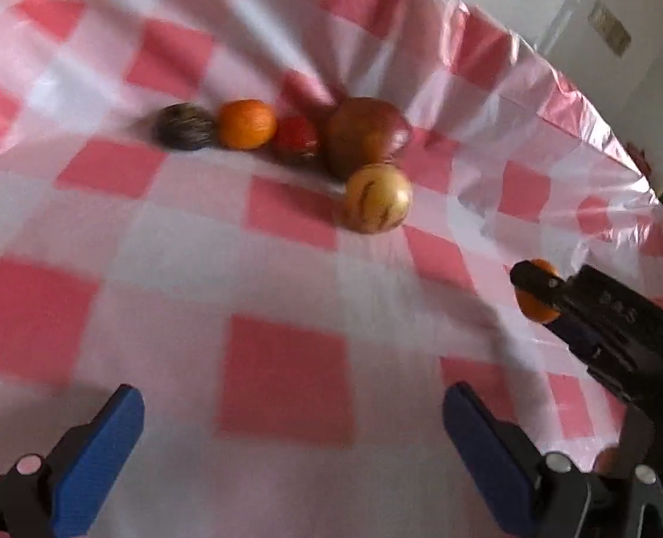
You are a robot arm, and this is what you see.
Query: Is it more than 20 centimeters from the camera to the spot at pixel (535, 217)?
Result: yes
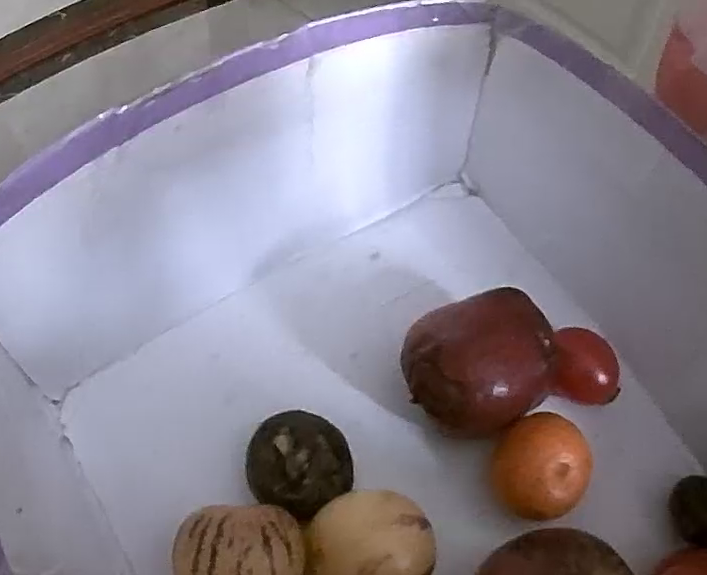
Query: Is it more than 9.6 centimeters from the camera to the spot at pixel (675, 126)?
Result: yes
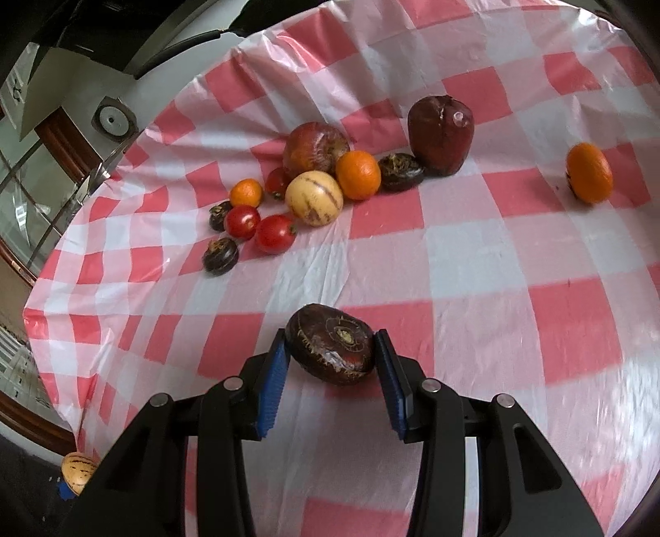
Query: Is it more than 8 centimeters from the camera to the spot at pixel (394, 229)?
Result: yes
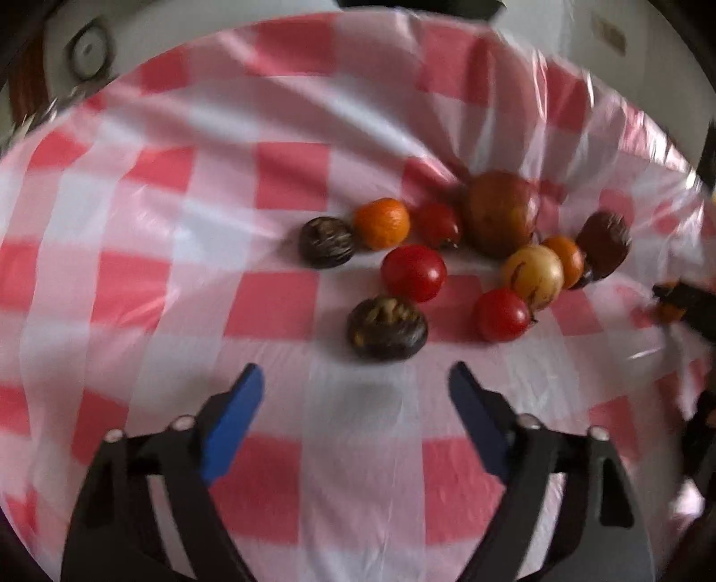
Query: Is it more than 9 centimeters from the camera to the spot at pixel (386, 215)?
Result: yes
